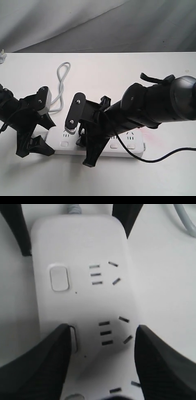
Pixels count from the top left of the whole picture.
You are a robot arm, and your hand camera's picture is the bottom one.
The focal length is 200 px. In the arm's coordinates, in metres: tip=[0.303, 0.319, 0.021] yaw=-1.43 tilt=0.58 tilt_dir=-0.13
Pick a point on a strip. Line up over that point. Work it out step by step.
Strip: pixel (81, 245)
Where the gripper would land: (100, 348)
Error right in the picture ≈ -0.015 m
Error up in the picture ≈ 0.070 m
Picture right, in the arm's axes = (cos(yaw), sin(yaw)) = (cos(-1.43), sin(-1.43)) = (0.140, -0.990)
Picture up, in the arm's axes = (-sin(yaw), cos(yaw)) = (0.990, 0.140)
Move = error right × picture right + error up × picture up = -0.015 × (0.140, -0.990) + 0.070 × (0.990, 0.140) = (0.067, 0.025) m
Goal = tip + move = (0.303, 0.319) + (0.067, 0.025) = (0.370, 0.344) m
Distance to move = √(0.067² + 0.025²) = 0.072 m
Lined up already (within 0.02 m)? 0.072 ≥ 0.02, so no
